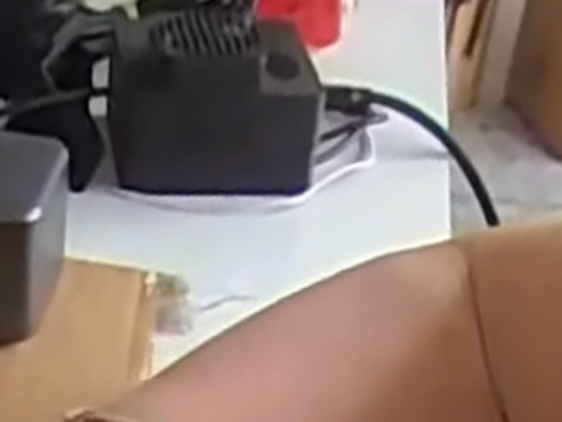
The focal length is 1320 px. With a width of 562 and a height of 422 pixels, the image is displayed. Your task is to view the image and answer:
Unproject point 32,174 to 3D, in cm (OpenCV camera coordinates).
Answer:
(-8.3, -1.2, 43.7)

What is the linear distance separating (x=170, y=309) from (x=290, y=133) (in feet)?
0.34

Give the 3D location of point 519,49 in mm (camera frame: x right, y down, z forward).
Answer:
(425, -287, 2424)

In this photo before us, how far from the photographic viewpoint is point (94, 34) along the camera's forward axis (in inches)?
22.38

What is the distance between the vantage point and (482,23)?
224.3cm

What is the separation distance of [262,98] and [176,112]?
35mm

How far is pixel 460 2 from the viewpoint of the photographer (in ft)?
6.94

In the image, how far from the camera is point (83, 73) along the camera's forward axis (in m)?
0.57

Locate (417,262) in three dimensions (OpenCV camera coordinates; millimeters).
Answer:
(36, 14, 351)

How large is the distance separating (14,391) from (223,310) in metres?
0.09

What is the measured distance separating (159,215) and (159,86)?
5.0 centimetres

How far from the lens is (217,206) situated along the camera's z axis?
20.30 inches

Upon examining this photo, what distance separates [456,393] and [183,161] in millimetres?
215

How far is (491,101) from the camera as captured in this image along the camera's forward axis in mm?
2445

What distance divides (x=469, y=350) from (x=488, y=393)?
0.038ft

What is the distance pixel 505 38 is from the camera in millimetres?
2368

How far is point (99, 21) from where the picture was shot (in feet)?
1.89

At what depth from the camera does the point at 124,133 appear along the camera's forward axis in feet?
1.63
